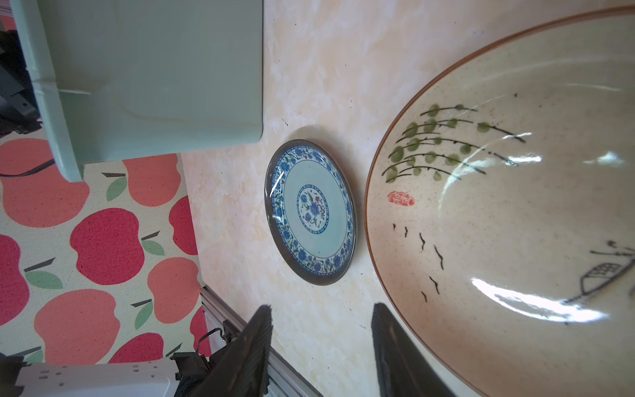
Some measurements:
Comparing distances from the fingertips to the cream plate at <515, 213> and to the teal plate at <310, 213>, the shorter one belongs to the cream plate.
